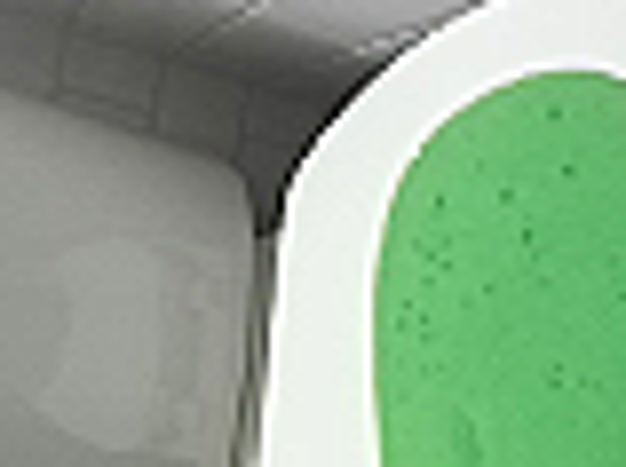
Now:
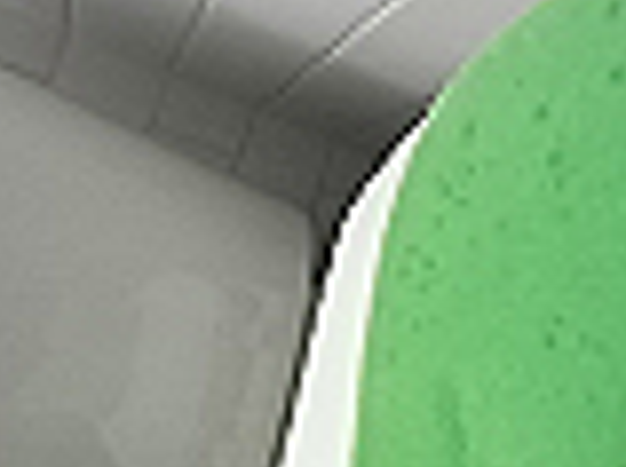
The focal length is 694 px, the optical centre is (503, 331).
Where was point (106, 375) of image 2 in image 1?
[68, 355]
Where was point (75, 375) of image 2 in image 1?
[37, 359]
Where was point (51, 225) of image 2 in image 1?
out of view
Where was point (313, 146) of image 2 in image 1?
[230, 96]
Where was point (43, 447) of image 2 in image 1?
[17, 430]
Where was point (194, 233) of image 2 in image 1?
[131, 204]
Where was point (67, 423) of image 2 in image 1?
[37, 405]
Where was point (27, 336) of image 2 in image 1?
out of view
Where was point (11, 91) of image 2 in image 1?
out of view
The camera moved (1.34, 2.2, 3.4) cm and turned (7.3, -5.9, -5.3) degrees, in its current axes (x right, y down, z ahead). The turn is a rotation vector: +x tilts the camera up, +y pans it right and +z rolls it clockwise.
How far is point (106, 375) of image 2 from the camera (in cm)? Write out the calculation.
In image 1: (68, 355)
Lens distortion: small
Without the rotation = (68, 355) rotated by (-7.3, 5.9, 5.3) degrees = (154, 405)
Disparity in x = 154 - 106 = 48 px
Pixels from centre = 154 - 503 = -349 px
Depth = (focal length · move right - pixels from centre · move ahead) / disparity = (694 · 1.34 - (-349) · 3.4) / 48 = (929.96 - (-1186.6)) / 48 = 2116.56 / 48 = 44.1 cm
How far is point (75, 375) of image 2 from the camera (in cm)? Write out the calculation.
In image 1: (37, 359)
Lens distortion: small
Without the rotation = (37, 359) rotated by (-7.3, 5.9, 5.3) degrees = (126, 406)
Disparity in x = 126 - 75 = 51 px
Pixels from centre = 126 - 503 = -377 px
Depth = (focal length · move right - pixels from centre · move ahead) / disparity = (694 · 1.34 - (-377) · 3.4) / 51 = (929.96 - (-1281.8)) / 51 = 2211.76 / 51 = 43.4 cm
